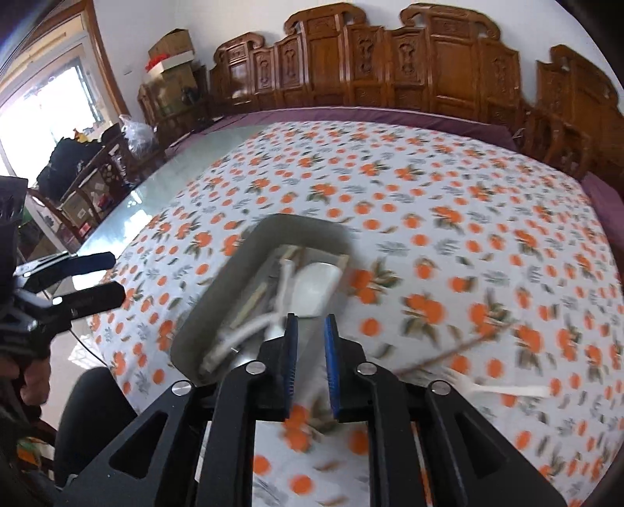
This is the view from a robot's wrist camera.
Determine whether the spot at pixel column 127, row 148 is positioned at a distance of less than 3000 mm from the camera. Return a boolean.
True
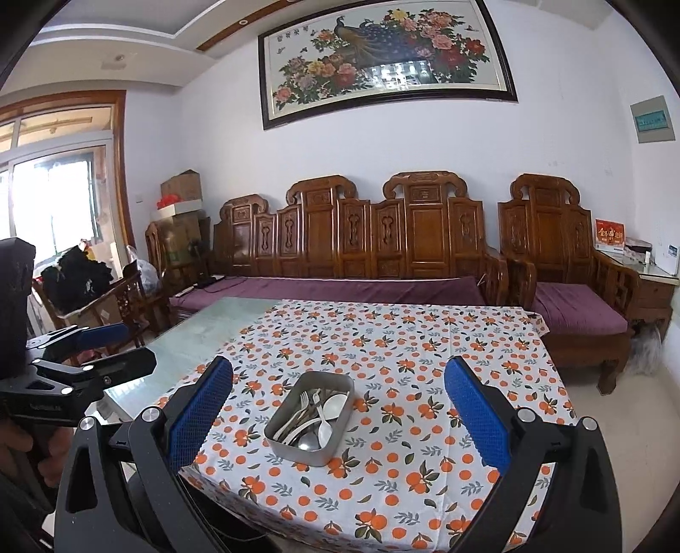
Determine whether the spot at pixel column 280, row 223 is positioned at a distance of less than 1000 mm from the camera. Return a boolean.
False
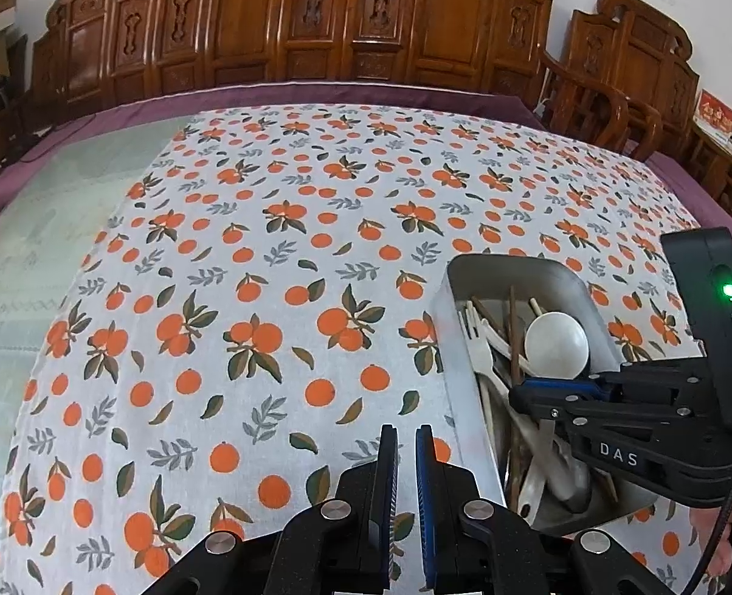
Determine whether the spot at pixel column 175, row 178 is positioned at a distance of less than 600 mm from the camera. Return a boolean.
True
